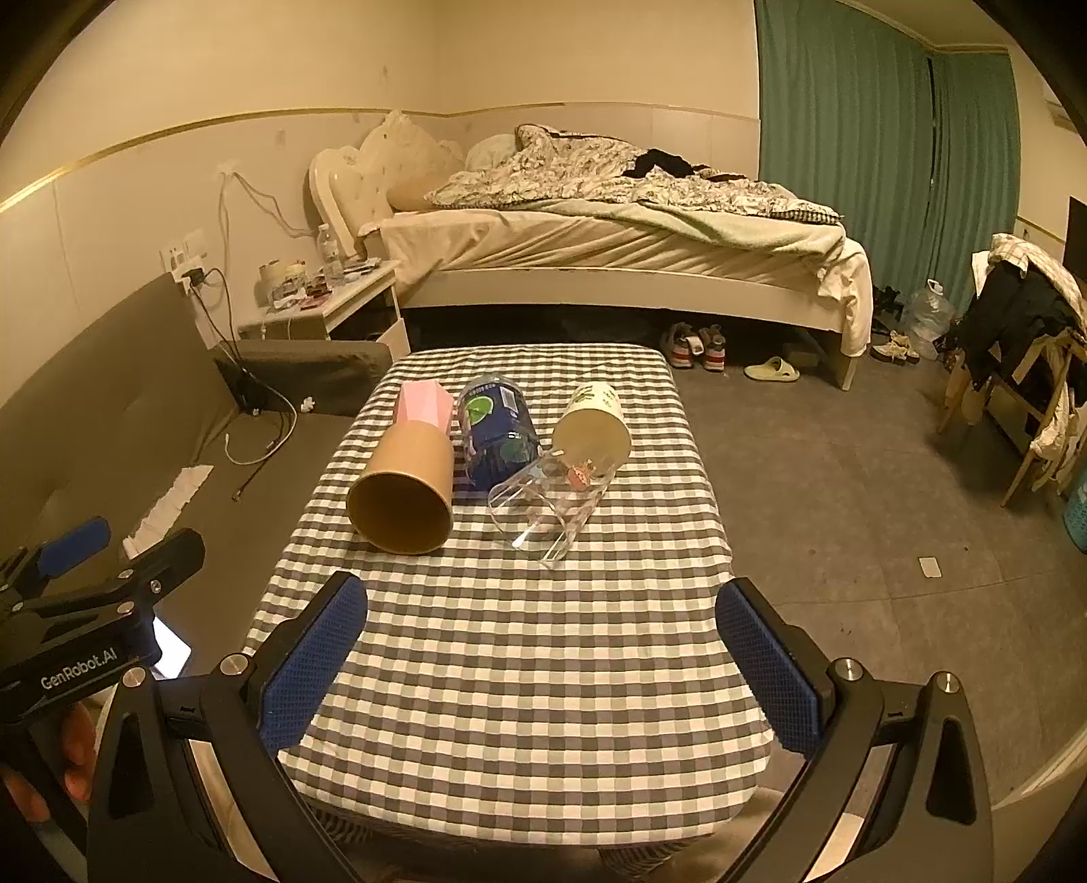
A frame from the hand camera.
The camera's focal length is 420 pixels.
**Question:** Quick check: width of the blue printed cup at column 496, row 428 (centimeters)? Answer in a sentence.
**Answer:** A grasp on the blue printed cup at column 496, row 428 requires a jaw opening of about 6.3cm.

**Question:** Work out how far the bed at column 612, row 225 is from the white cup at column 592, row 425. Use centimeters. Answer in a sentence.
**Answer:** distance from the bed at column 612, row 225 to the white cup at column 592, row 425 is roughly 115.7cm

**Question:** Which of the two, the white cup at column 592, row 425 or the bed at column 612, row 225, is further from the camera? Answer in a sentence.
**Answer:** Of the pair the white cup at column 592, row 425 and the bed at column 612, row 225, the one farther out is the bed.

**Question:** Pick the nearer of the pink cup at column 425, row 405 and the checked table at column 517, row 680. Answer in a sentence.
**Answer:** Of the pink cup at column 425, row 405 and the checked table at column 517, row 680, nearest the camera position is the checked table.

